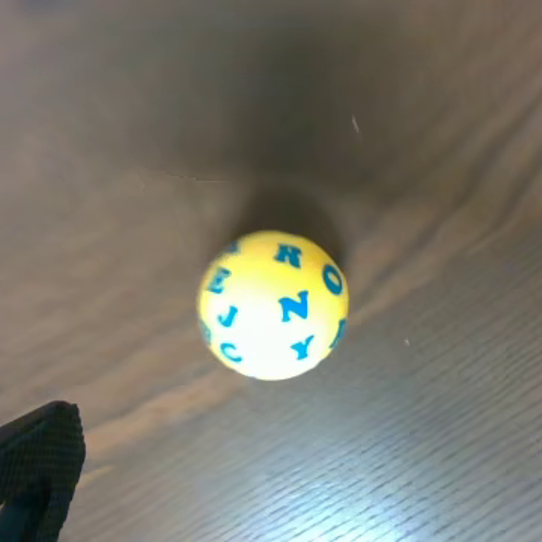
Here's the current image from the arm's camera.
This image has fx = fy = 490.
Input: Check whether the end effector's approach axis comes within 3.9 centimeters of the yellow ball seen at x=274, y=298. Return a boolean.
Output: true
